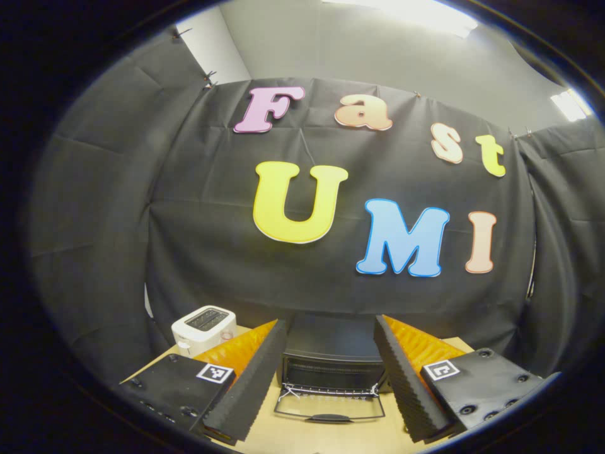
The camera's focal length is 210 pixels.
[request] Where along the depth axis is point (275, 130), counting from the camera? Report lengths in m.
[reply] It's about 0.80 m away.
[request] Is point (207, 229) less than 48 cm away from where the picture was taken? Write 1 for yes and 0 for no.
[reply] 0
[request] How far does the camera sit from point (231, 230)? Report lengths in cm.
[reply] Close to 76 cm.
